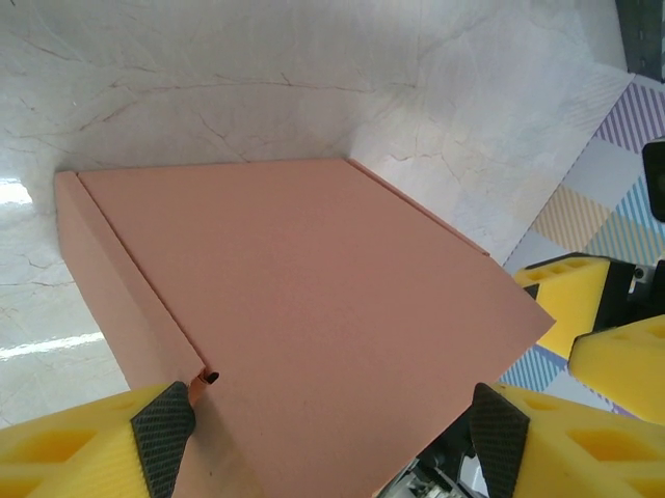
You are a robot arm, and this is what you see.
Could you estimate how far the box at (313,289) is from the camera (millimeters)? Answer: 134 millimeters.
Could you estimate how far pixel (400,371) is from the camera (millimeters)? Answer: 117 millimeters.
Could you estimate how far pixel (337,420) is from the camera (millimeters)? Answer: 97 millimeters.
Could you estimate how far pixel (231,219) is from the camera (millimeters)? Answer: 150 millimeters.
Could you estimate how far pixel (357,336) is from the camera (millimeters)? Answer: 123 millimeters.
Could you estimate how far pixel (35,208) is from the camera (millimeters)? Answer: 145 millimeters.
